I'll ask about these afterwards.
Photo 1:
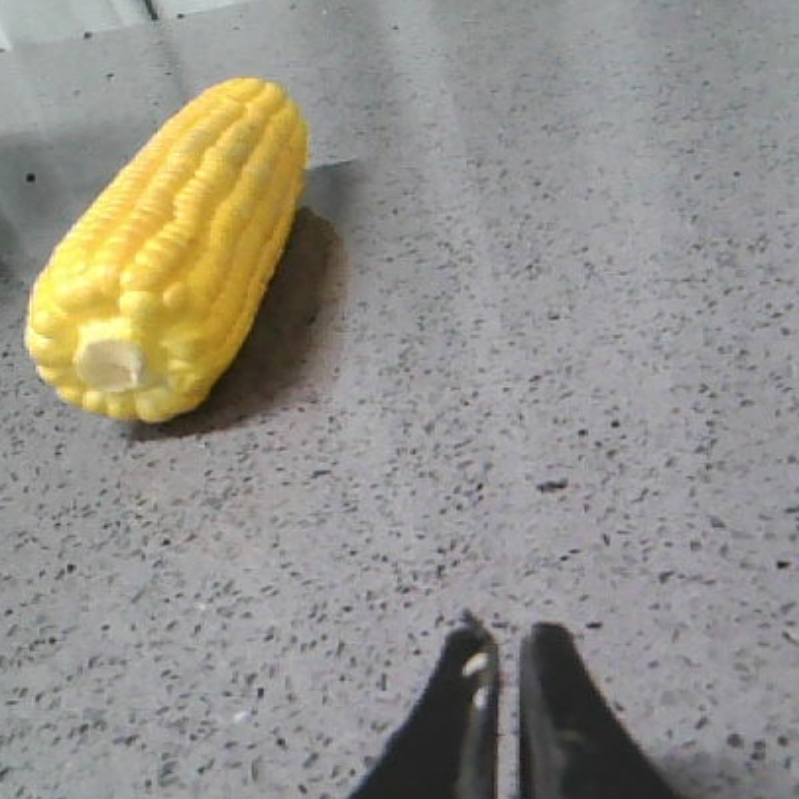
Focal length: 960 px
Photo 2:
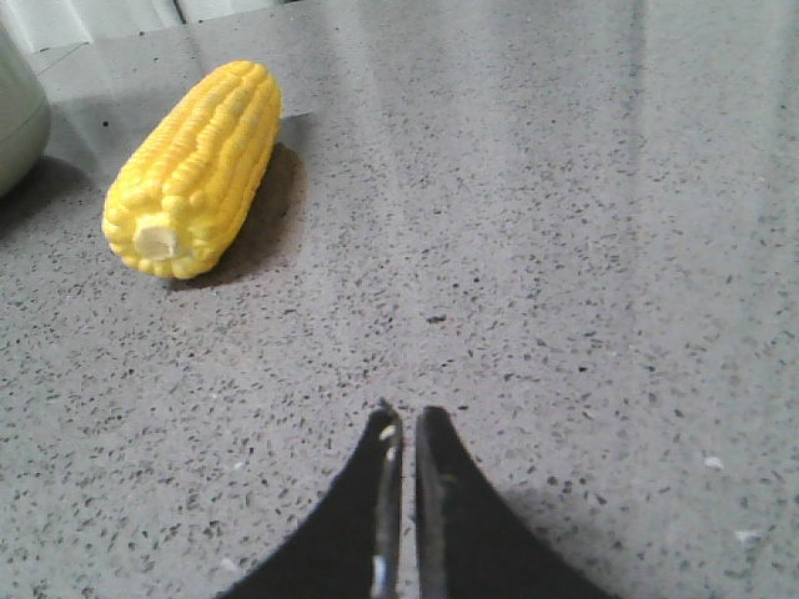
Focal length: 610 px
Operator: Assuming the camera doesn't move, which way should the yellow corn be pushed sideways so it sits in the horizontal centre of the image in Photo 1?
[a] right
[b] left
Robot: [a] right
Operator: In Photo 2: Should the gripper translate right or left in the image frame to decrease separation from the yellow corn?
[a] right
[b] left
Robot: [b] left
